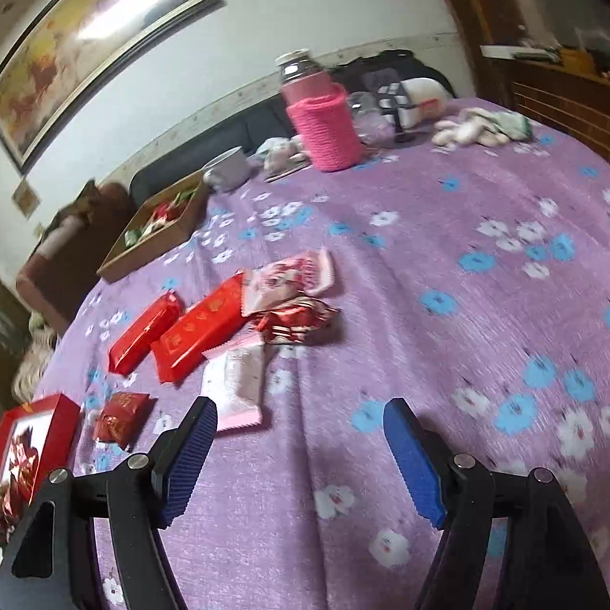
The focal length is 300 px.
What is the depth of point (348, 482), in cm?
12.7
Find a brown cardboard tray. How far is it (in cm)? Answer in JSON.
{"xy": [119, 262], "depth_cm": 42.9}
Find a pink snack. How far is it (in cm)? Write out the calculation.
Pixel: (266, 286)
Opposite edges: (242, 294), (332, 266)
Size in the image = √((332 − 242)² + (294 − 266)²) = 94 px
Actual size ≈ 7.3 cm
Depth = focal length × actual size ÷ size in the image = 300 × 7.3 ÷ 94 = 23.3 cm
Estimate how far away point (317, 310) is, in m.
0.192
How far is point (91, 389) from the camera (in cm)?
26.9
